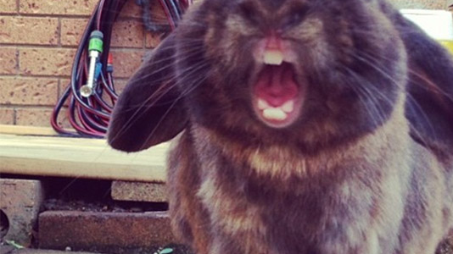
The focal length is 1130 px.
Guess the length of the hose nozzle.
About 0.17 meters.

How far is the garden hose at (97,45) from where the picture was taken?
About 2.82 meters.

